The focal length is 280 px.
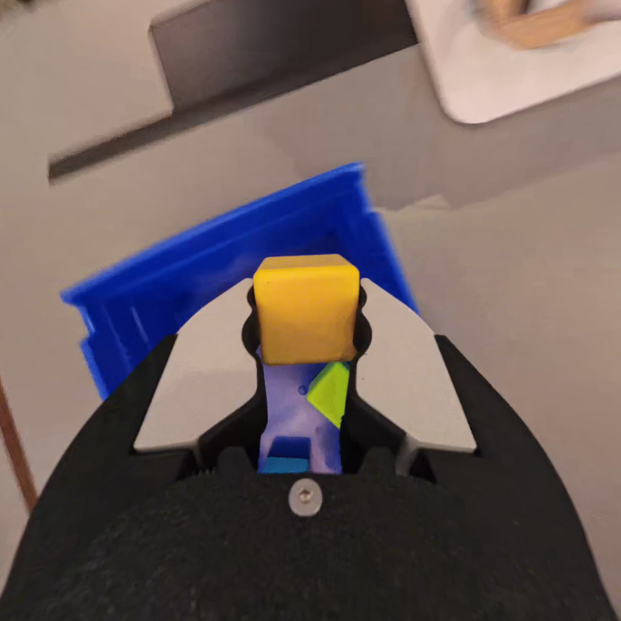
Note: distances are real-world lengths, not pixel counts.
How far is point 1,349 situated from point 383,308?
413 millimetres

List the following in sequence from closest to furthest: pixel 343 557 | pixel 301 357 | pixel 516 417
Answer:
pixel 343 557, pixel 516 417, pixel 301 357

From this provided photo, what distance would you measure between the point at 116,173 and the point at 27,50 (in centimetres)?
16.3

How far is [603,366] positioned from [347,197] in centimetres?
28.3

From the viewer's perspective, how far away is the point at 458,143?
0.260 m

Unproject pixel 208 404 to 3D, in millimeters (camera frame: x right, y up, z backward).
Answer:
(-25, -23, -70)

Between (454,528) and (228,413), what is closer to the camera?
(454,528)

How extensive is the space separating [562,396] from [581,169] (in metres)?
0.210

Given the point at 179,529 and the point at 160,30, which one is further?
the point at 160,30

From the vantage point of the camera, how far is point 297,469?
272mm

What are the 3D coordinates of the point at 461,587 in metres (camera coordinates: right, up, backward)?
(0.021, -0.039, -0.041)

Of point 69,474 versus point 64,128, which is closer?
point 69,474

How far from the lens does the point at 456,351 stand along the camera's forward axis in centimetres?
8.6

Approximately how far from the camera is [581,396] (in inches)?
10.27

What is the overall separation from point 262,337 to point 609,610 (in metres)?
0.101

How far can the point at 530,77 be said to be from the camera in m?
0.249

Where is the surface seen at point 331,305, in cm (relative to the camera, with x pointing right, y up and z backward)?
(0.8, 0.2, -11.1)

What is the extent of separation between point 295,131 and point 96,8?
0.246m

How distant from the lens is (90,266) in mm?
291

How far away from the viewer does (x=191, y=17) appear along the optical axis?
0.272 metres

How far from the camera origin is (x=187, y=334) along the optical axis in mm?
92

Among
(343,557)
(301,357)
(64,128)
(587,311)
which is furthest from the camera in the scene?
(64,128)

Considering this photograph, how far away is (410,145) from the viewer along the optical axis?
0.864 ft
